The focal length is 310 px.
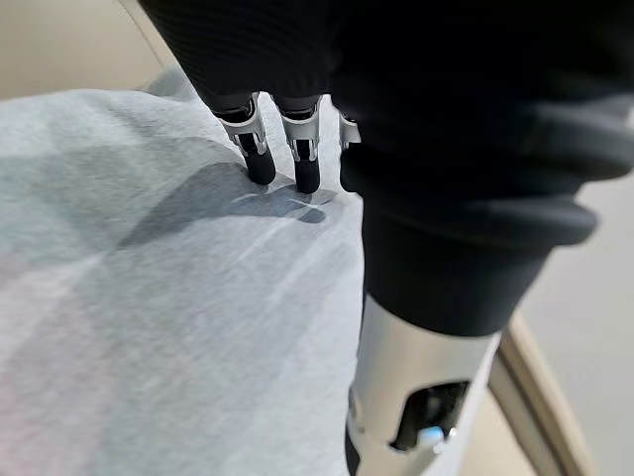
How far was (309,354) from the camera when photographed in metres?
0.14

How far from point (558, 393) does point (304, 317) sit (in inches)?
6.34

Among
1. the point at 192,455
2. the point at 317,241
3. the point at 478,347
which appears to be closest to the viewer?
the point at 478,347

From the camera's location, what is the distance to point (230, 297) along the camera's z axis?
0.487ft

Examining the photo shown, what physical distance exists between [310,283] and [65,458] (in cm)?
11.6

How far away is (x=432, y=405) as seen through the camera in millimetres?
67

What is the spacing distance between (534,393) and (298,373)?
0.475 feet

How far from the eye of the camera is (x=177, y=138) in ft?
0.54

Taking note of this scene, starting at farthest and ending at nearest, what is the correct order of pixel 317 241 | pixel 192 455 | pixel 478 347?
pixel 317 241, pixel 192 455, pixel 478 347

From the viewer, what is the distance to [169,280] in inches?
5.71

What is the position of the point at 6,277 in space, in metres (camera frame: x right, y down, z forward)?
(-0.134, 0.009, 0.130)

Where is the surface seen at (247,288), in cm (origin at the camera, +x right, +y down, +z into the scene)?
(-3.8, 1.6, 15.2)

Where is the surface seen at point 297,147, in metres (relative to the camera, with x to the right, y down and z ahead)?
(-0.013, -0.052, 0.150)

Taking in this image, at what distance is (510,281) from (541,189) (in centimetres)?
1.6

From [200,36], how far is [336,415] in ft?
0.46

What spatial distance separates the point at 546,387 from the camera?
18.4 cm

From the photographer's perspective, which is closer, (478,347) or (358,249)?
(478,347)

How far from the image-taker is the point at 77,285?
14.0 centimetres

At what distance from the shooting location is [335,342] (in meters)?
0.15

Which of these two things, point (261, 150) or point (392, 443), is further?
point (261, 150)

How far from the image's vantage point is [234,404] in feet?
0.42

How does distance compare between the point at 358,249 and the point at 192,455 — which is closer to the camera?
the point at 192,455

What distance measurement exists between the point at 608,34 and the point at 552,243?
28mm
